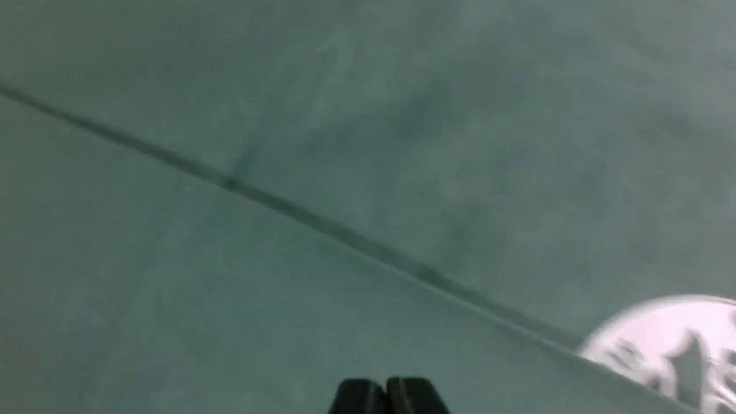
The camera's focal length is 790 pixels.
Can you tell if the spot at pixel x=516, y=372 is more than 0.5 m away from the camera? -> no
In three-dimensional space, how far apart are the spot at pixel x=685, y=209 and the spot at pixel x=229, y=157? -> ~0.131 m
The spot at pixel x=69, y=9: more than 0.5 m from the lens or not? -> no
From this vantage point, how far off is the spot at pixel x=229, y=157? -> ~0.229 m
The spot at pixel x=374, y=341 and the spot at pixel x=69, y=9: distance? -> ~0.136 m
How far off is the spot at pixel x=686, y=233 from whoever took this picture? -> ~0.225 m
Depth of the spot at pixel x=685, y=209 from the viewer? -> ~0.227 m
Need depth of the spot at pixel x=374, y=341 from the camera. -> ~0.217 m
